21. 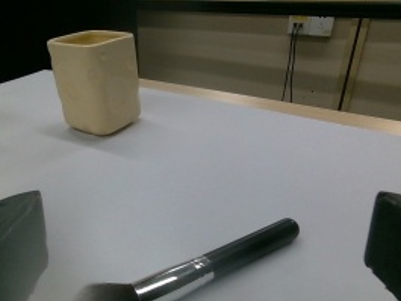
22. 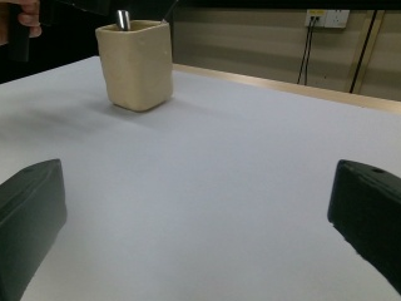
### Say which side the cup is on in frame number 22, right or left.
left

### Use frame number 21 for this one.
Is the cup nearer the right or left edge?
left

